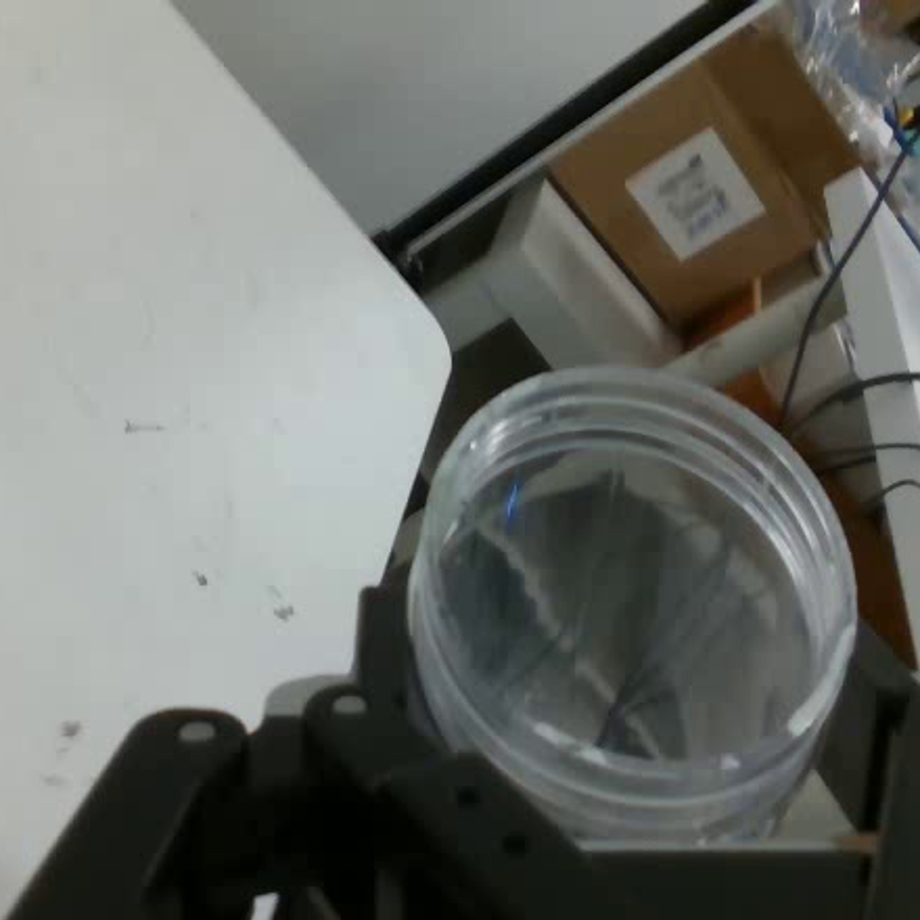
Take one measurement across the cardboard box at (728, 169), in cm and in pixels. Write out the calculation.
True size ≈ 23.5 cm
Edges: (612, 249), (822, 106)
Apparent size = √((822 - 612)² + (249 - 106)²) = 254 px
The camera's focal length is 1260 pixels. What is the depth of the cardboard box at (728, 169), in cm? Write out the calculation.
Depth = focal length · true size / apparent size = 1260 · 23.5 / 254 = 116.6 cm
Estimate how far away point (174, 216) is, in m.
0.611
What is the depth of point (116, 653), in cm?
47.3
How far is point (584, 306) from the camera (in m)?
1.182
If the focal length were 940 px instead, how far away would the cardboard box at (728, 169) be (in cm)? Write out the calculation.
Depth = focal length · true size / apparent size = 940 · 23.5 / 254 = 87.0 cm
